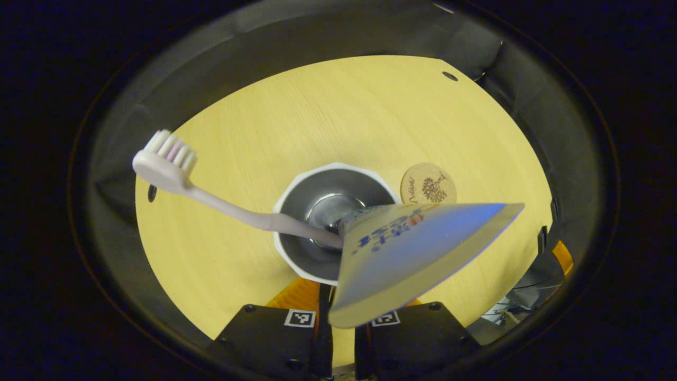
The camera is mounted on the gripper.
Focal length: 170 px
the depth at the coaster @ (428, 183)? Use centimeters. ~23.5 centimeters
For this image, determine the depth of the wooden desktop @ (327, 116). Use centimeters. ~26.3 centimeters
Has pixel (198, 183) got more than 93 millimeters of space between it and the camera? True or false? true
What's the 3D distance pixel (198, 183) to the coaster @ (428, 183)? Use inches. ~15.7 inches
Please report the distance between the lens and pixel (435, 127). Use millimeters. ~263 millimeters
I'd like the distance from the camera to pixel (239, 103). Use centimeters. ~27.7 centimeters
